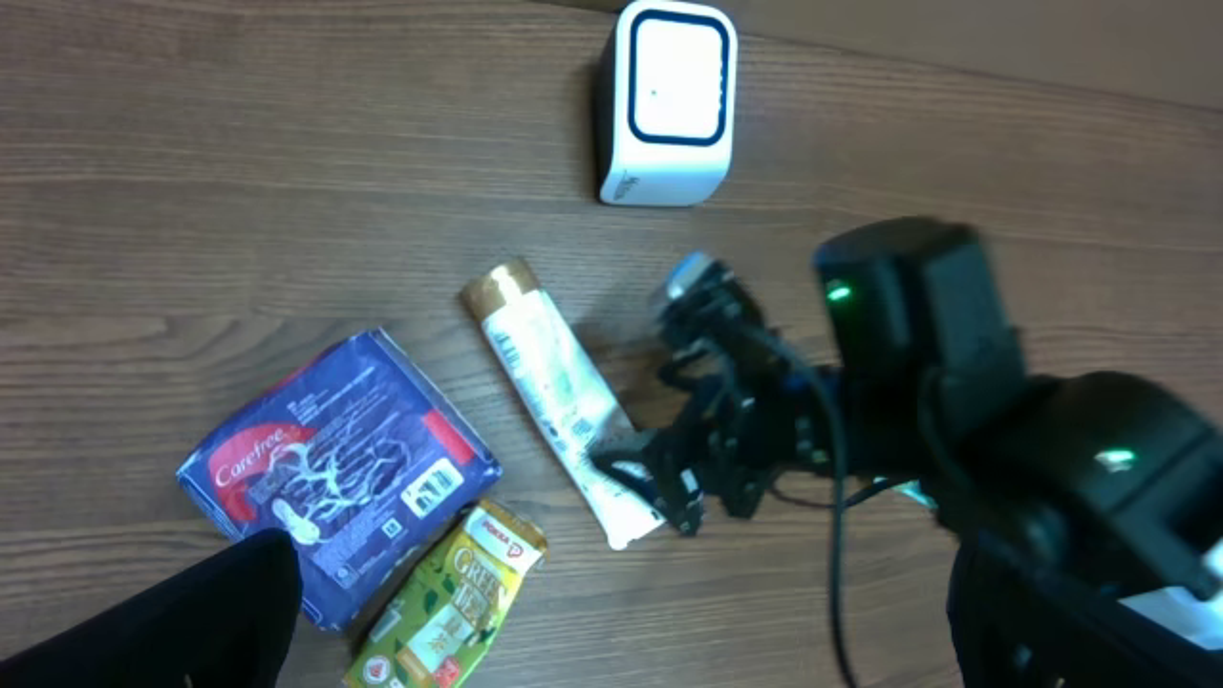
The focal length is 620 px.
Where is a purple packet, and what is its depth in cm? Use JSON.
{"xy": [346, 461], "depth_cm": 34.7}
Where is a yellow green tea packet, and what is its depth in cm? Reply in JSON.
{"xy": [444, 618], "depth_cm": 36.4}
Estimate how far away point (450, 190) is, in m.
0.445
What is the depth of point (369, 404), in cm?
35.7
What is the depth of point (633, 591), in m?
0.443
